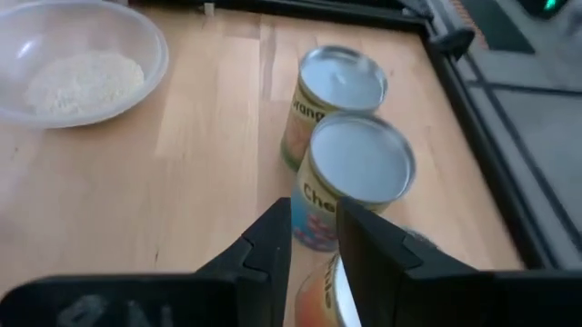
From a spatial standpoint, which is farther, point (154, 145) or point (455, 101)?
point (455, 101)

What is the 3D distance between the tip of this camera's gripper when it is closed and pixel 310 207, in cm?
9.1

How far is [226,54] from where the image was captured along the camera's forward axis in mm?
355

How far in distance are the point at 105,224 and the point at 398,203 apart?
253 mm

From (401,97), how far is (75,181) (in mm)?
355

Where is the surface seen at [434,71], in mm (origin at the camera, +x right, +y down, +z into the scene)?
(201, -128, 409)

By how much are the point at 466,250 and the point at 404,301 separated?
0.255m

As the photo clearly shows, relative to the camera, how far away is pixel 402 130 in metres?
0.338

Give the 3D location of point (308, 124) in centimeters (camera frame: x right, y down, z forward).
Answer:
(1.4, -2.9, 22.6)

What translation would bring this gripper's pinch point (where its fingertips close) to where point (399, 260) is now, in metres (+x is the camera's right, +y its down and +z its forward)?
(0.012, 0.002, -0.048)

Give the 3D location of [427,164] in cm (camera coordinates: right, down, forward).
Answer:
(14.7, 0.2, 31.5)

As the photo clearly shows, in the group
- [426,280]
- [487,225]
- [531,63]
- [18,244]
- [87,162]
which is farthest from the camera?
[531,63]

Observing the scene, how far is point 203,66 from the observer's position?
1.104 feet

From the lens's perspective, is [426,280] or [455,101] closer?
[426,280]

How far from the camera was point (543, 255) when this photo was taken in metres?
0.258

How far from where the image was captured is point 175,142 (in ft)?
0.908

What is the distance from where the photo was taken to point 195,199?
0.820 ft

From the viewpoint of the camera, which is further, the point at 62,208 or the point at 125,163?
the point at 125,163

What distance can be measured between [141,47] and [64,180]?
0.150m

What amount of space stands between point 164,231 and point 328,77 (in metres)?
0.173

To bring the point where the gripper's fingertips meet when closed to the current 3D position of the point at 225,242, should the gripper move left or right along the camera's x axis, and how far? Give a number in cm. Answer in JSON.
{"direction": "left", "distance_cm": 6.2}

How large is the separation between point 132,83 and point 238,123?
0.366ft

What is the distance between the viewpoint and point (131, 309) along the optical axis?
0.112ft

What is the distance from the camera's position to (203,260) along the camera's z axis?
0.224 meters

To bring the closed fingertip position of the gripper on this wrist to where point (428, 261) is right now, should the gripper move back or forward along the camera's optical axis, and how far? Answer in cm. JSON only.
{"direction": "back", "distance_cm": 4.8}

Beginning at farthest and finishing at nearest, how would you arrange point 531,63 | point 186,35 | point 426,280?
point 531,63 > point 186,35 > point 426,280

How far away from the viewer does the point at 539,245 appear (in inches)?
10.35
